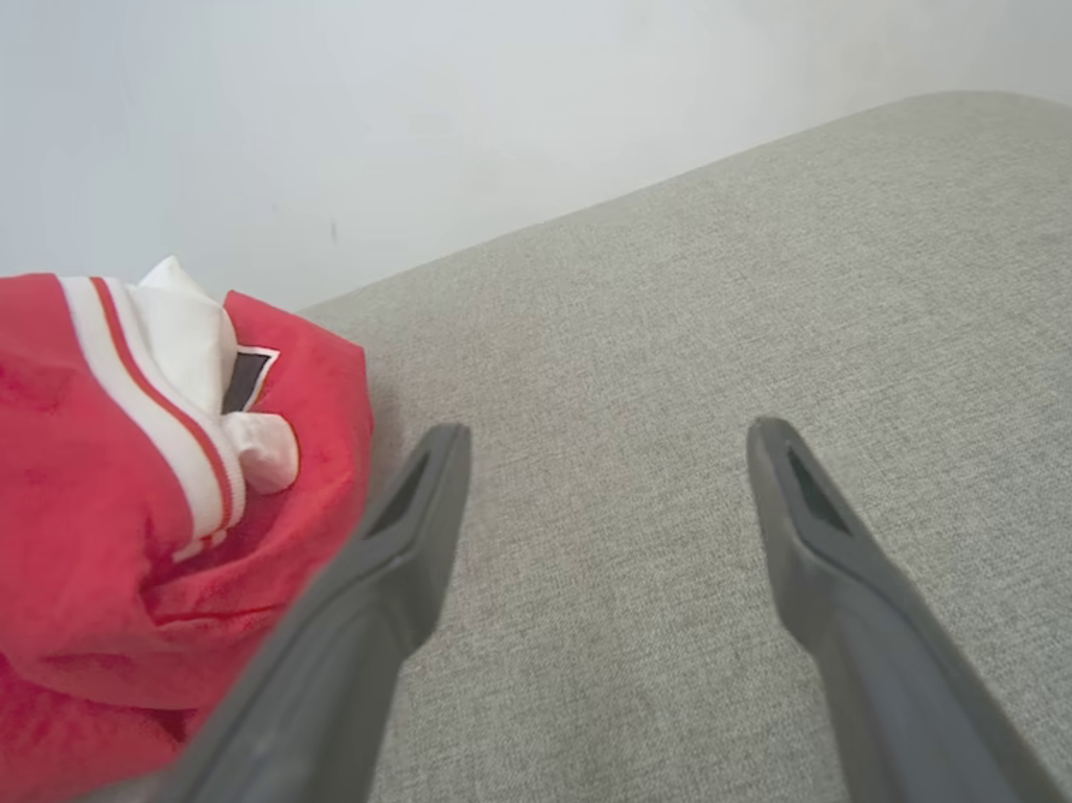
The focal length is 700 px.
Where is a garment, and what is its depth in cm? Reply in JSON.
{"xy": [13, 594], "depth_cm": 14.3}
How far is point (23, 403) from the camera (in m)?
0.165
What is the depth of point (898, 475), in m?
0.194
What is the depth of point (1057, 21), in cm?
59.8
